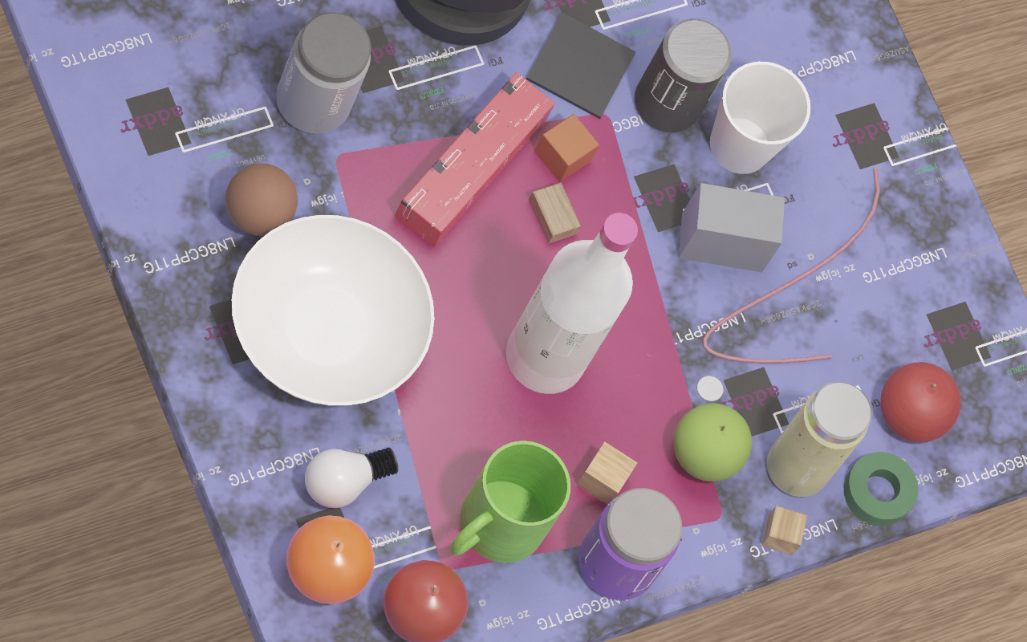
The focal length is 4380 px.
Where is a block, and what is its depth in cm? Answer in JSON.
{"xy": [606, 473], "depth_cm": 399.1}
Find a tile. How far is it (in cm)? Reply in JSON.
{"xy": [580, 65], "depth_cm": 417.7}
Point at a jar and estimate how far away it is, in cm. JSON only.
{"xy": [819, 439], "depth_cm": 393.8}
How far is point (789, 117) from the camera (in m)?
4.143
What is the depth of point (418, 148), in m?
4.114
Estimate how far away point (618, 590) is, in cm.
395.6
